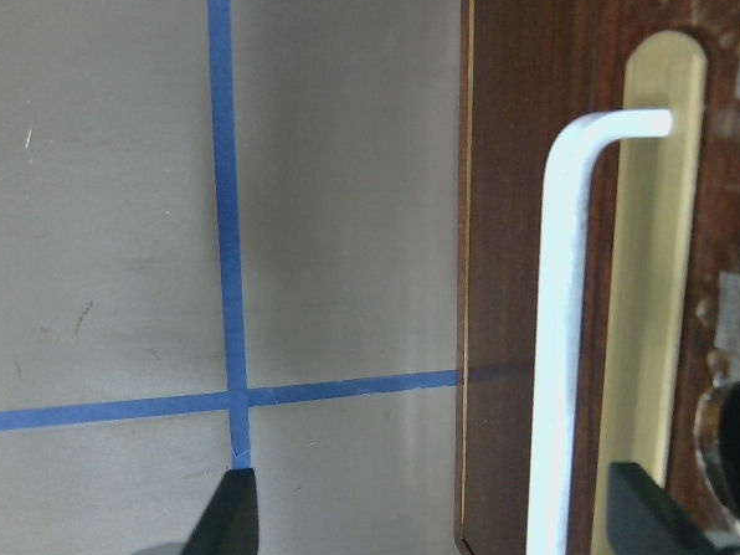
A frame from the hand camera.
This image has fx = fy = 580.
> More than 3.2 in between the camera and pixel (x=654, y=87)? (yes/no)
Yes.
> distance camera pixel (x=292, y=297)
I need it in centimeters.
Around 31.9 cm.
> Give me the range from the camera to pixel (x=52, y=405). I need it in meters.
Maybe 0.301 m.
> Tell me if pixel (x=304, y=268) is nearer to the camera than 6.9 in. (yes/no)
No.
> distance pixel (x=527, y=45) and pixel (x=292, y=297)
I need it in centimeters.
approx 17.2 cm
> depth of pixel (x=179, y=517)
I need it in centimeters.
Looks like 33.2 cm.
